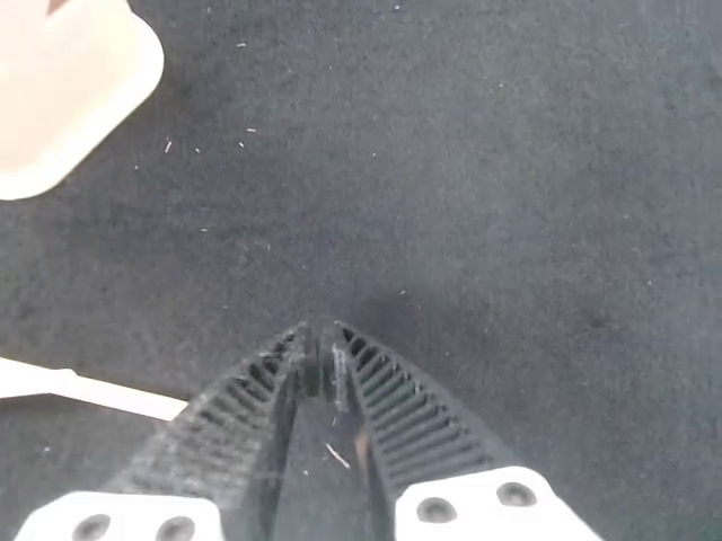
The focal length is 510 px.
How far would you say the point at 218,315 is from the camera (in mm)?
148

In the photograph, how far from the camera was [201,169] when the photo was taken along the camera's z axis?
0.155 metres

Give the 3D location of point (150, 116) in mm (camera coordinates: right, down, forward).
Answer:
(-62, -45, 157)

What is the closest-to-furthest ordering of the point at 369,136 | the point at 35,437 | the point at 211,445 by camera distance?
the point at 211,445, the point at 35,437, the point at 369,136

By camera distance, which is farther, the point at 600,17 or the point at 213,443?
the point at 600,17

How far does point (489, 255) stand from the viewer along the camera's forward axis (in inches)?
6.33

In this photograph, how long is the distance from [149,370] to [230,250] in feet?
0.132

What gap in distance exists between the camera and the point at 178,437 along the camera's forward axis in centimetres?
9.1

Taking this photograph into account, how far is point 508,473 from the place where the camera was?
0.267 ft

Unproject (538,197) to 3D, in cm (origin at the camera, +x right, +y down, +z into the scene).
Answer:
(6.0, -2.1, 16.7)

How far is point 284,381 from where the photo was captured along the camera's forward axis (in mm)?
108

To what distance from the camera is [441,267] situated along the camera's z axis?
0.158 metres

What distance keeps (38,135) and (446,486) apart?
141 millimetres

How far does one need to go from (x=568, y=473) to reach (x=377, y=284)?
0.079 m

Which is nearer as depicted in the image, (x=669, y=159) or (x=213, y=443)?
(x=213, y=443)

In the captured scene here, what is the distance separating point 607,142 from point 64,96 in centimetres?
16.9

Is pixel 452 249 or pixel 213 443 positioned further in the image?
pixel 452 249

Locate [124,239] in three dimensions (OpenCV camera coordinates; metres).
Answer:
(-0.067, -0.007, 0.149)

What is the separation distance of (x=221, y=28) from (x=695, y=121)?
0.539 feet

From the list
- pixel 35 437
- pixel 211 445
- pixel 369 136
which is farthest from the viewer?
pixel 369 136

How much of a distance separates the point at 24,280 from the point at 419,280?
113 millimetres

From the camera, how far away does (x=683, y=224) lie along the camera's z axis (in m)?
0.171

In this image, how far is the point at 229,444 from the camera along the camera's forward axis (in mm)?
90
